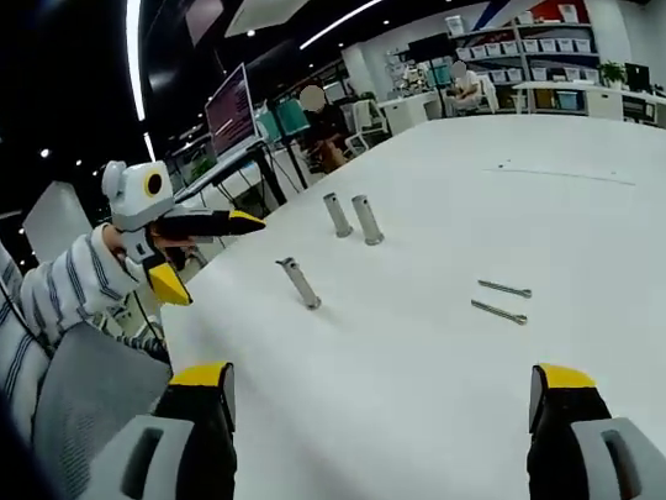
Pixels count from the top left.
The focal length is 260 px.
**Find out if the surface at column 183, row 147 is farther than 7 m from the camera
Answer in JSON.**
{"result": false}

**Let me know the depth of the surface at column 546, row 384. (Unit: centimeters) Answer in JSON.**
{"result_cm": 6.3}

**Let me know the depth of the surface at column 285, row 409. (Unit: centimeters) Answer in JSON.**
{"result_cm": 18.5}

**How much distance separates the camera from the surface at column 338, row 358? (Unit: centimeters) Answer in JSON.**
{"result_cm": 21.0}

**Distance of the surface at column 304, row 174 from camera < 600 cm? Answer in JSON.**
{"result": true}

